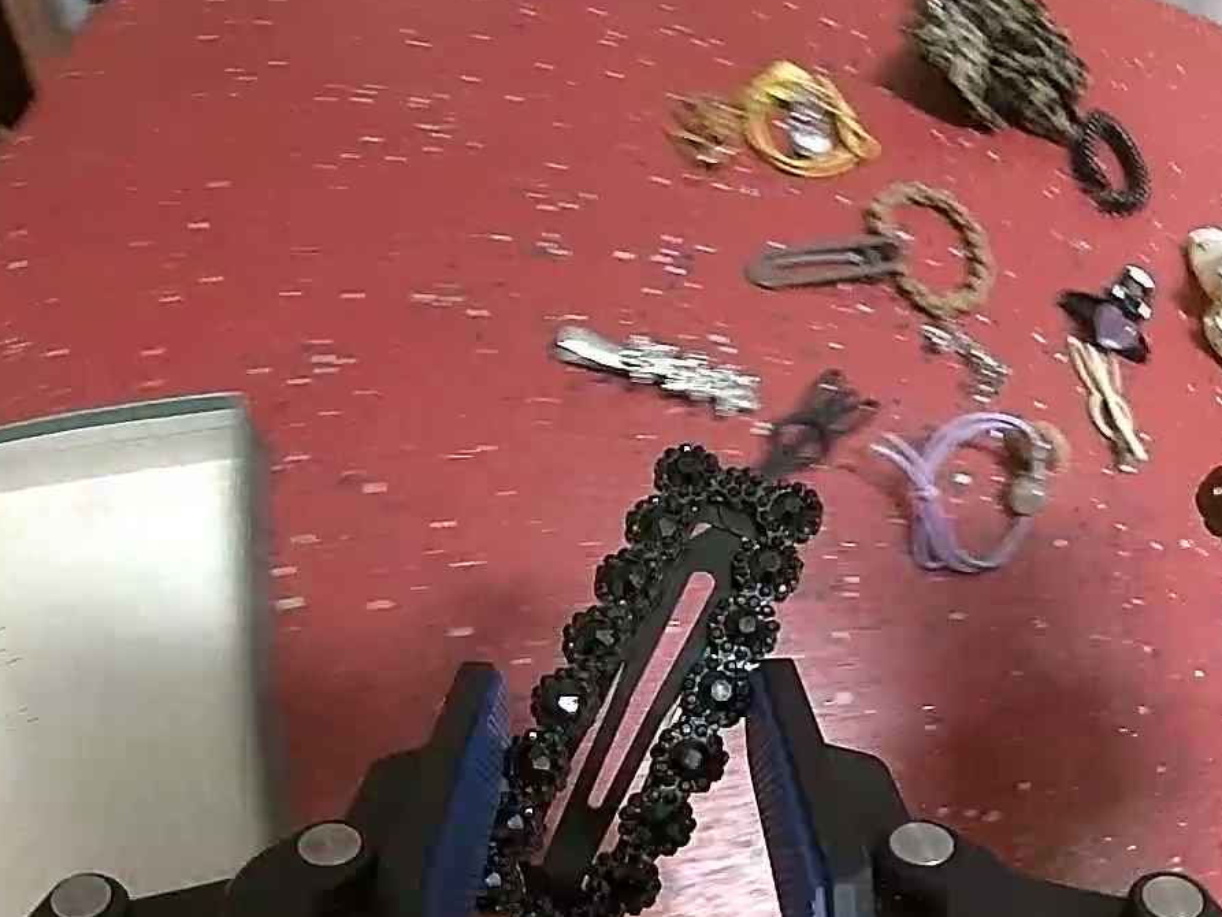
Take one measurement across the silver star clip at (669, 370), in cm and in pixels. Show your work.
True size ≈ 6.9 cm
Edge pixels: (554, 334), (760, 400)
Size in the image = sqrt((760 - 554)^2 + (400 - 334)^2) = 216 px
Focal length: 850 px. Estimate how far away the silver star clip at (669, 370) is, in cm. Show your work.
Depth = focal length * true size / size in the image = 850 * 6.9 / 216 = 27.2 cm
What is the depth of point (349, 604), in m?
0.24
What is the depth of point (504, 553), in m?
0.25
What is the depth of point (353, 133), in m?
0.31
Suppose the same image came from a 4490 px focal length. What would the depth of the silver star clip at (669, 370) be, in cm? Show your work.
Depth = focal length * true size / size in the image = 4490 * 6.9 / 216 = 143.4 cm
